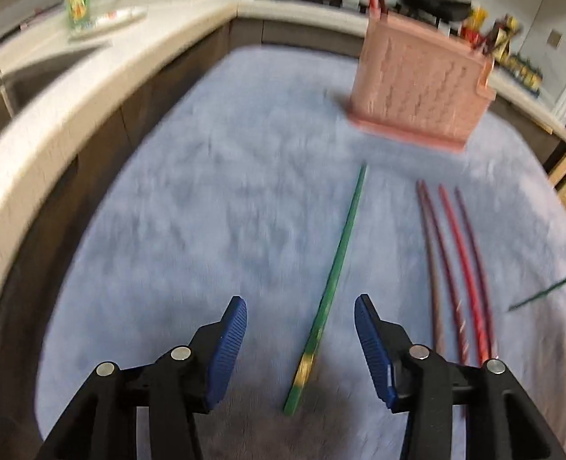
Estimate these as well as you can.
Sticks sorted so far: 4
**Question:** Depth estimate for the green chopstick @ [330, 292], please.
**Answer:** Approximately 7.5 inches

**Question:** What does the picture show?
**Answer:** A black two-fingered gripper is over a grey-blue surface with green and reddish sticks and a pink container.

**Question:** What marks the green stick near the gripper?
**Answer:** A yellow band near one end

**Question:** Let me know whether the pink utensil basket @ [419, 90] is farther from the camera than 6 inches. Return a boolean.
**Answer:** True

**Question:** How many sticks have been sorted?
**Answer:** 4 sticks

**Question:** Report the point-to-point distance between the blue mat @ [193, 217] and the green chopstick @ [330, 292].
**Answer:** Approximately 4.9 inches

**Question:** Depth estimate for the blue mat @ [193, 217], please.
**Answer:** Approximately 8.4 inches

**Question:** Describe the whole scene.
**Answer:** A grey-blue cloth-like surface is bordered by pale edges, with a black gripper at the bottom of the view. A green stick lies near the middle, a group of reddish sticks lies to the right, and part of another green stick shows at the right edge. A pink container holding various items stands at the back.

